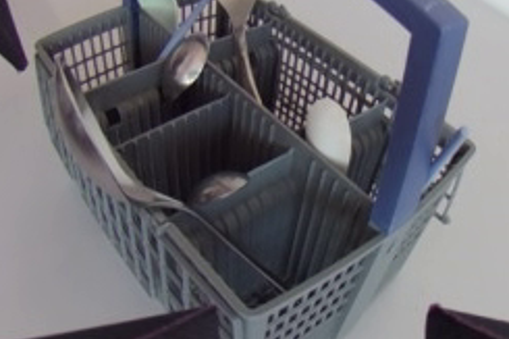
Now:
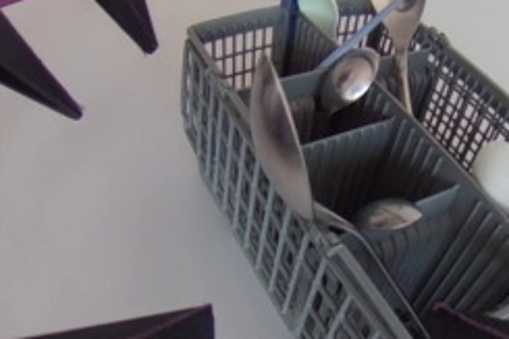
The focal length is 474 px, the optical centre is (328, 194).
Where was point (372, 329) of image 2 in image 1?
[212, 289]
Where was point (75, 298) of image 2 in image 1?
out of view
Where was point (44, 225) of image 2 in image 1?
out of view
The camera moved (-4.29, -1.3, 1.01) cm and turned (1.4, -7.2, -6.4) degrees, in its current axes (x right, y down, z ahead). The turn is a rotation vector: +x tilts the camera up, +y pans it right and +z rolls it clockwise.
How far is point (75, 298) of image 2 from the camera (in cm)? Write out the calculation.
Match in image 1: out of view, so can't triangulate
Estimated depth ≈ 25.8 cm
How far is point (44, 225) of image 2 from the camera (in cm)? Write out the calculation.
Match in image 1: out of view, so can't triangulate
Estimated depth ≈ 28.7 cm
